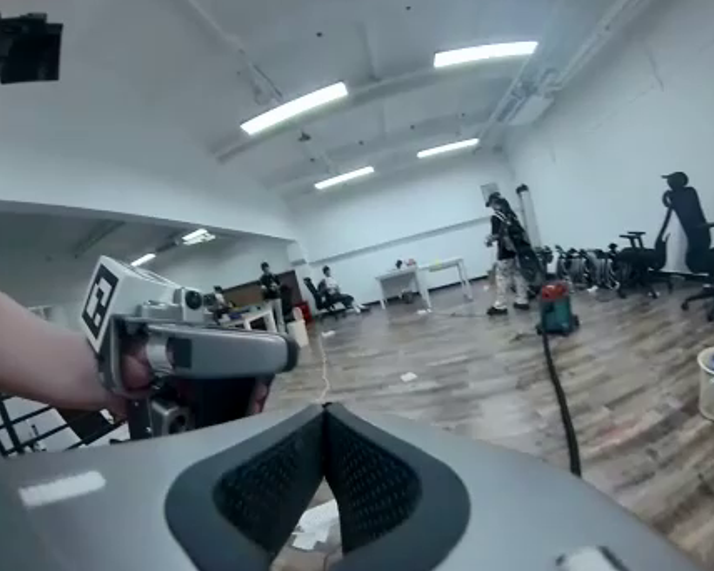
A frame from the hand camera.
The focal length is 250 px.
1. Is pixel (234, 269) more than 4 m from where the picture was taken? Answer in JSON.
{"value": true}
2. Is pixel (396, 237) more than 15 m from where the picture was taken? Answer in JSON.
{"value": false}
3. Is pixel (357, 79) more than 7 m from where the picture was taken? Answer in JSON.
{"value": false}
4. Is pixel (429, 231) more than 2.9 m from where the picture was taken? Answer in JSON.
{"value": true}
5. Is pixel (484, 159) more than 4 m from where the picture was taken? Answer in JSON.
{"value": true}
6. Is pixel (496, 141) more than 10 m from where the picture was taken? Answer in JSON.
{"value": false}
